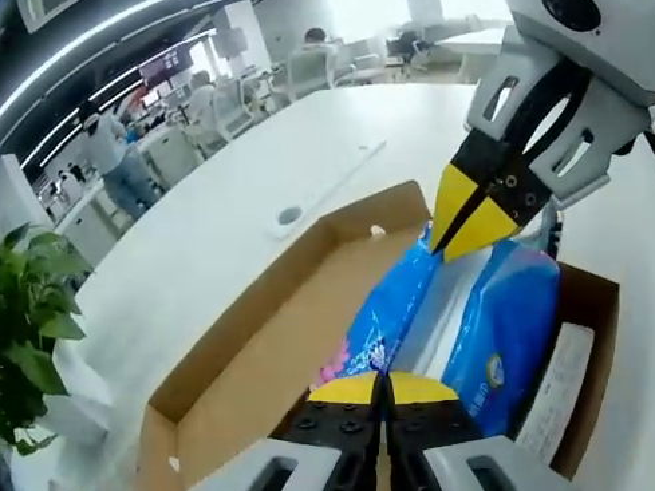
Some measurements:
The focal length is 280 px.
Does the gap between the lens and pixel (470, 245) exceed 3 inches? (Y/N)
Y

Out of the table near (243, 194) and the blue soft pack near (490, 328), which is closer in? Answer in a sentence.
Of the table near (243, 194) and the blue soft pack near (490, 328), the camera is closer to the blue soft pack.

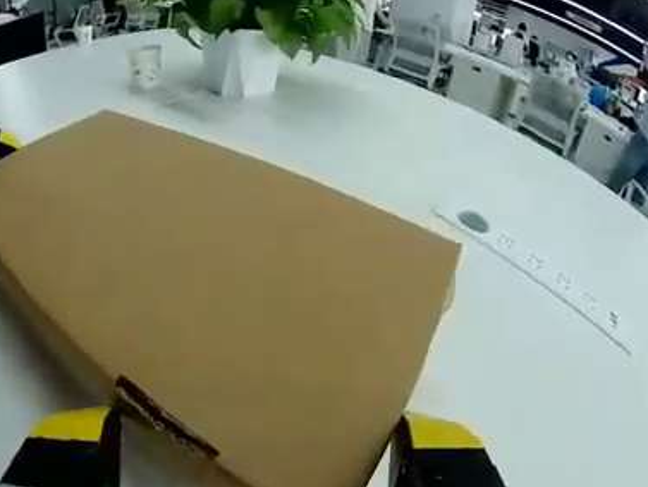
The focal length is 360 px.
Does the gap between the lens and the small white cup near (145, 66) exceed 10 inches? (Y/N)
Y

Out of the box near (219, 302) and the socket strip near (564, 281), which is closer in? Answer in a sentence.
Of the box near (219, 302) and the socket strip near (564, 281), the camera is closer to the box.

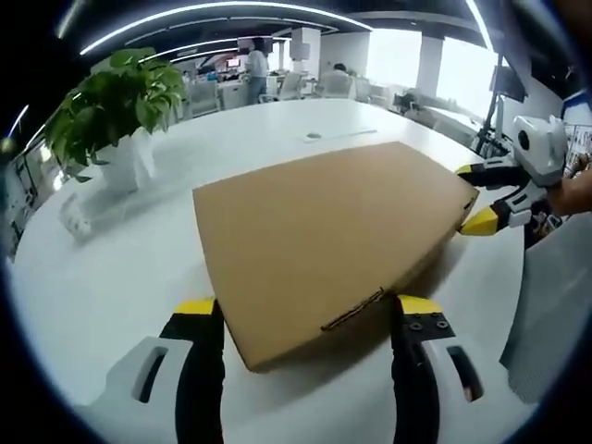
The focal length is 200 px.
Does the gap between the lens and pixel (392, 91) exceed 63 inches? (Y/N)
Y

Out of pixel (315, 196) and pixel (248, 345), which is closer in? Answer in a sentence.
Of pixel (315, 196) and pixel (248, 345), the camera is closer to pixel (248, 345).

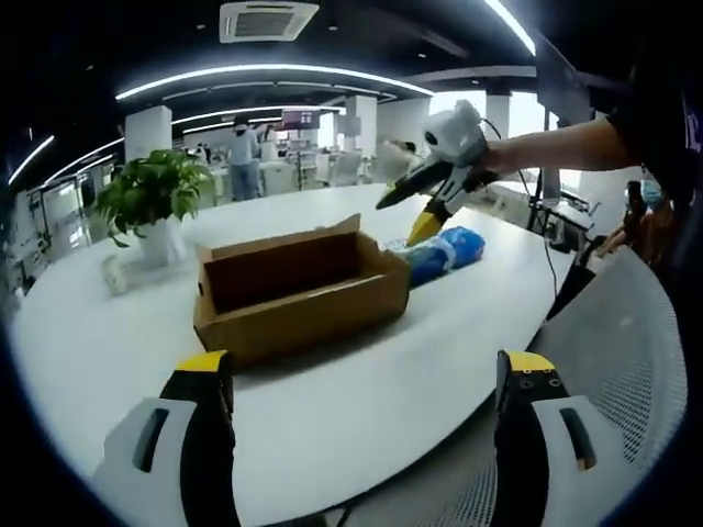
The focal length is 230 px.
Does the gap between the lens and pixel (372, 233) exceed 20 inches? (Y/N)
Y

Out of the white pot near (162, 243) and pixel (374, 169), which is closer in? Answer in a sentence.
Of the white pot near (162, 243) and pixel (374, 169), the camera is closer to the white pot near (162, 243).

